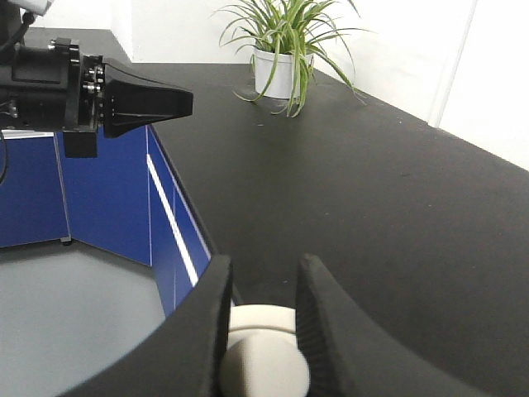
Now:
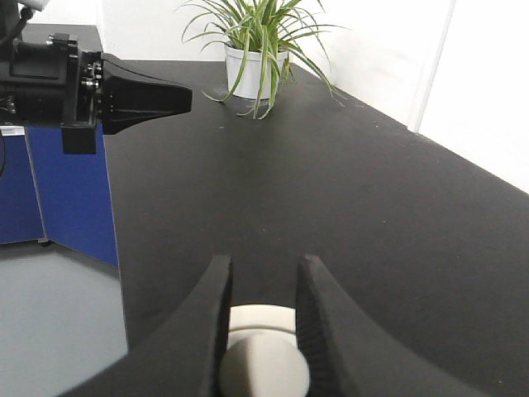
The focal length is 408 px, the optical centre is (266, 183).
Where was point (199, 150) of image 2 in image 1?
[248, 146]
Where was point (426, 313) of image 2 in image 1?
[486, 280]
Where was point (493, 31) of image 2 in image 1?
[513, 34]
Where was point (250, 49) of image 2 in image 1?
[280, 51]
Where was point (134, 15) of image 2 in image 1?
[160, 20]
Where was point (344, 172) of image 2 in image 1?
[383, 164]
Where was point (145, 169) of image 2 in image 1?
[205, 162]
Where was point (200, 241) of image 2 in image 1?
[276, 224]
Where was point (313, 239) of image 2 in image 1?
[373, 221]
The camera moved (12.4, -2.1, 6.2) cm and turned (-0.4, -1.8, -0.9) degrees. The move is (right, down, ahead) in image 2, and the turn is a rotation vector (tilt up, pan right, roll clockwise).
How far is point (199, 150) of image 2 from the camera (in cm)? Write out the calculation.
In image 1: (248, 146)
Lens distortion: small
Without the rotation = (248, 146) rotated by (0.4, 1.8, 0.9) degrees = (261, 143)
Disparity in x = 261 - 199 = 62 px
Pixels from centre = 261 - 266 = -5 px
Depth = (focal length * move right - pixels from centre * move ahead) / disparity = (408 * 12.4 - (-5) * 6.2) / 62 = (5059.2 - (-31)) / 62 = 5090.2 / 62 = 82.1 cm
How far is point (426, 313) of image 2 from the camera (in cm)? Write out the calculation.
In image 1: (486, 280)
Lens distortion: small
Without the rotation = (486, 280) rotated by (0.4, 1.8, 0.9) degrees = (501, 282)
Disparity in x = 501 - 426 = 75 px
Pixels from centre = 501 - 266 = 235 px
Depth = (focal length * move right - pixels from centre * move ahead) / disparity = (408 * 12.4 - 235 * 6.2) / 75 = (5059.2 - 1457) / 75 = 3602.2 / 75 = 48.0 cm
